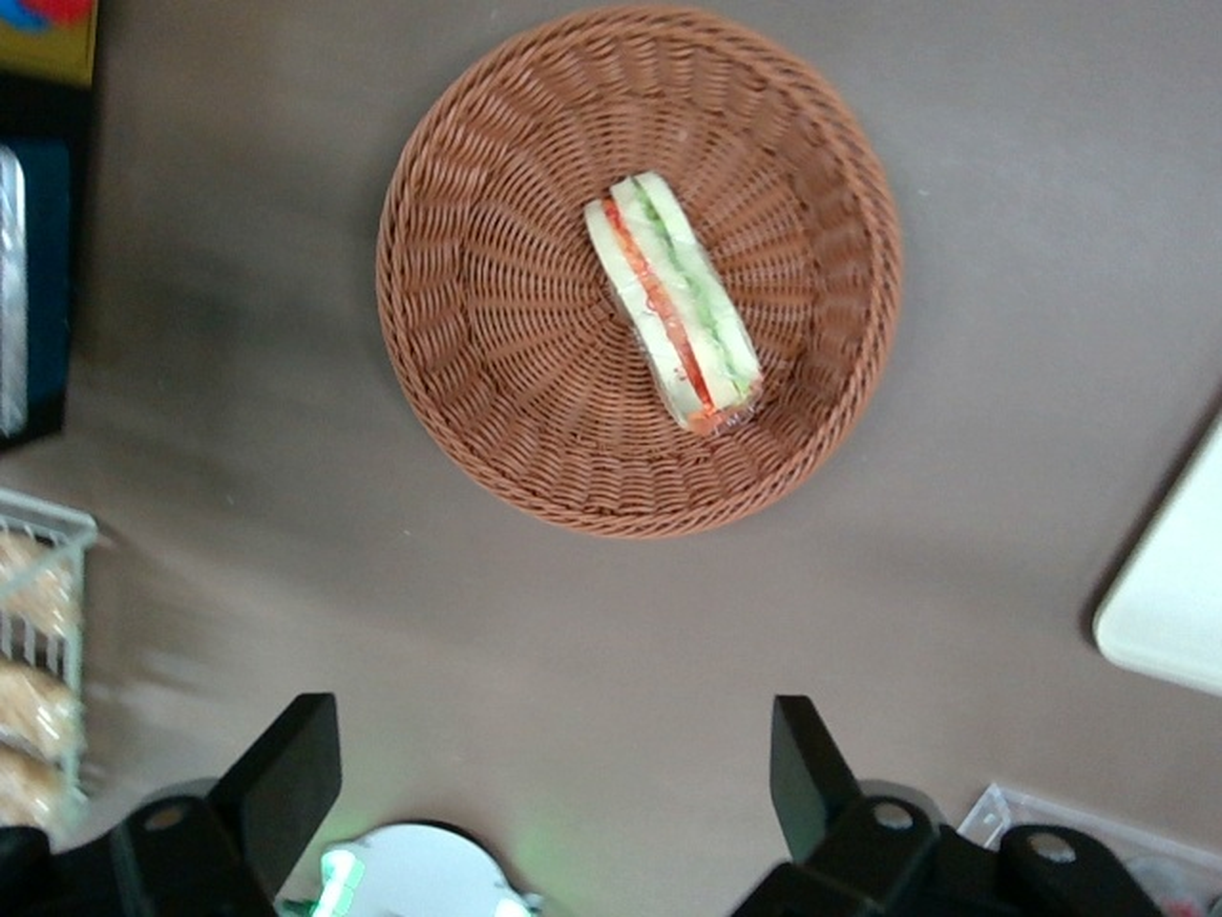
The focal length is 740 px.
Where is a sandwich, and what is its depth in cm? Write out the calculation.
Position in the image: (673, 300)
Endpoints: (632, 322), (719, 282)
Size in pixels = sqrt((719 - 632)^2 + (322 - 282)^2) = 96 px
Actual size ≈ 4.8 cm
Depth = focal length * actual size / size in pixels = 740 * 4.8 / 96 = 37.0 cm
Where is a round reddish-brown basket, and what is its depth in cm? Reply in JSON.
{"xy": [457, 384], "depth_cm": 46.9}
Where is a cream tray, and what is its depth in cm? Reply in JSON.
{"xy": [1173, 604], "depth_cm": 51.4}
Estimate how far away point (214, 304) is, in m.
0.49
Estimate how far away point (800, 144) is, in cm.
39.7
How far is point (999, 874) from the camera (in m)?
0.10
